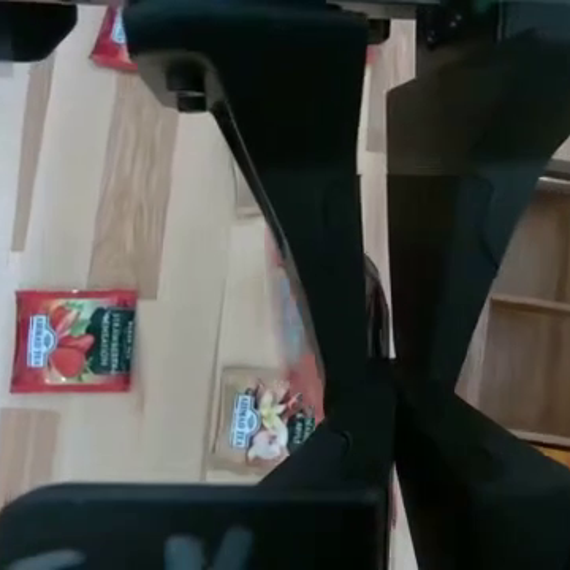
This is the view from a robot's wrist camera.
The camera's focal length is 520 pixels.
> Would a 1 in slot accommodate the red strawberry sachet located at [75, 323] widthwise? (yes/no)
no
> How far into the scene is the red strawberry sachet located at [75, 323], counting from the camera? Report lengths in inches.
Estimated at 12.9 in.
